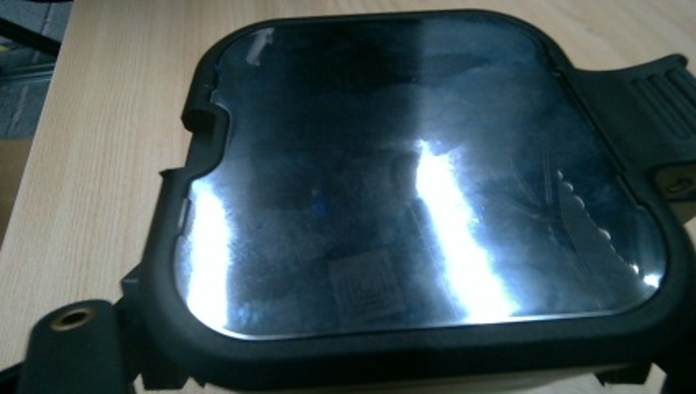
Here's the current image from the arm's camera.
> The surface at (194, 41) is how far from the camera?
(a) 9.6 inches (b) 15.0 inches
(a) 9.6 inches
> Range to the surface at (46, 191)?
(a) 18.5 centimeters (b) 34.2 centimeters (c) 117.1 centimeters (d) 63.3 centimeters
(a) 18.5 centimeters
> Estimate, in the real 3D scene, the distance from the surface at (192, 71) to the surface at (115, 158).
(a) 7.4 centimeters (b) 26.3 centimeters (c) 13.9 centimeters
(a) 7.4 centimeters
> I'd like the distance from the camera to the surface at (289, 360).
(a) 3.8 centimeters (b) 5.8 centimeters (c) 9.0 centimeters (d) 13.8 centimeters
(b) 5.8 centimeters
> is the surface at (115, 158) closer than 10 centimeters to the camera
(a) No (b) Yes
(a) No
